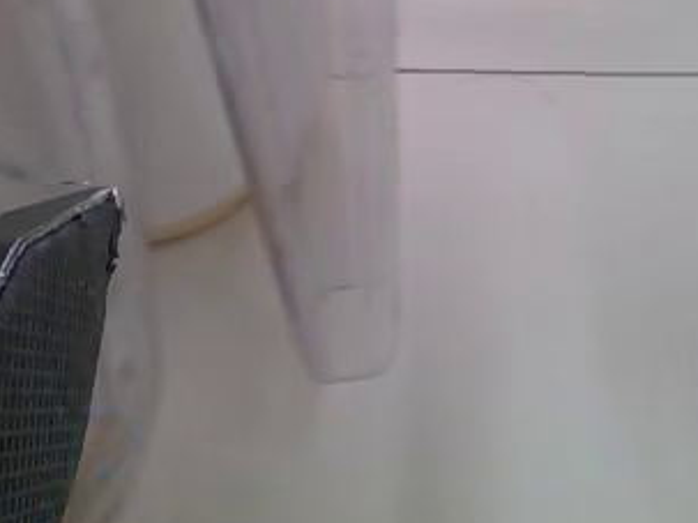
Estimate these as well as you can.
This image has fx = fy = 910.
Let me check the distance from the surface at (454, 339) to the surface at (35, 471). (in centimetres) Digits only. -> 18.5
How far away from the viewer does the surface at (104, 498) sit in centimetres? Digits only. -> 22.2
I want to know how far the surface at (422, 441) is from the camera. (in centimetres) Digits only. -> 23.2
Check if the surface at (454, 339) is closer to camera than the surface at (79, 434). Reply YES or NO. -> NO
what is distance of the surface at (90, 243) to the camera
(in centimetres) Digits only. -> 9.2
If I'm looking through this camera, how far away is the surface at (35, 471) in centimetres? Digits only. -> 7.4
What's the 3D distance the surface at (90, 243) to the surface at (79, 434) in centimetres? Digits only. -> 1.9
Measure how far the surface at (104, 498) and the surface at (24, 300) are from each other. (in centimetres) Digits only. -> 16.2
